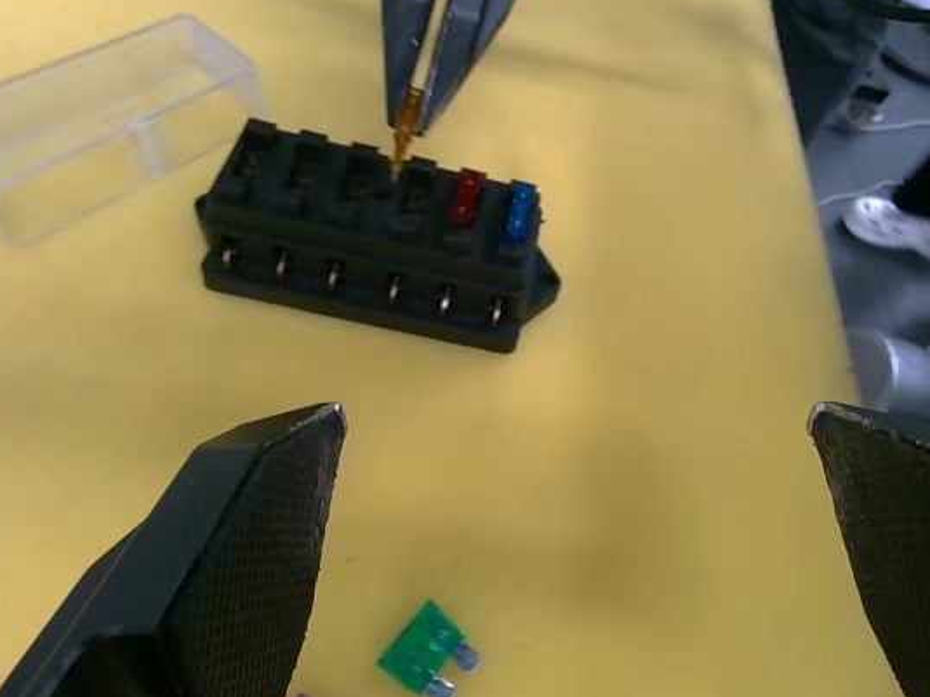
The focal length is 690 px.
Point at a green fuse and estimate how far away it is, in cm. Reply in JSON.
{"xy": [430, 642], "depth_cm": 14.6}
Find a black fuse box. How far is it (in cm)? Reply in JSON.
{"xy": [430, 252], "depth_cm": 18.3}
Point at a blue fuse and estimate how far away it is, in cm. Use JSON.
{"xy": [518, 221], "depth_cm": 18.6}
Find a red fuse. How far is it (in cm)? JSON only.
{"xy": [465, 207], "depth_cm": 18.5}
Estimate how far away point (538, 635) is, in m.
0.15
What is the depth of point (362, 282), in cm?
19.2
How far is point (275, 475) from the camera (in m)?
0.08
